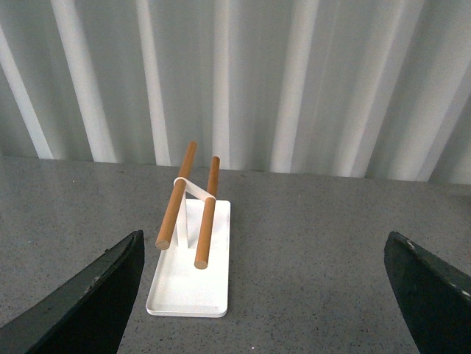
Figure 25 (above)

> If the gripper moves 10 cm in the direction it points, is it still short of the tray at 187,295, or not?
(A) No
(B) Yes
(B) Yes
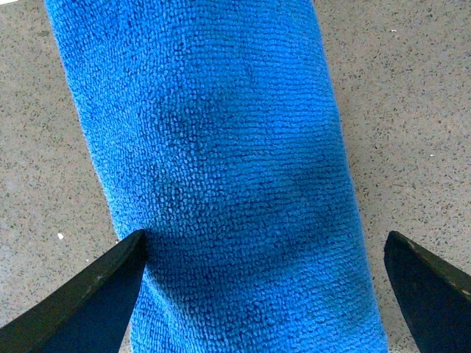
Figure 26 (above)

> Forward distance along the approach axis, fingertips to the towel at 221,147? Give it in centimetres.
0.6 cm
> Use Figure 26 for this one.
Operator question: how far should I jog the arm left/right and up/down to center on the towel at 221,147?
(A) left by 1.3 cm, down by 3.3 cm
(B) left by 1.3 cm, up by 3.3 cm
(B) left by 1.3 cm, up by 3.3 cm
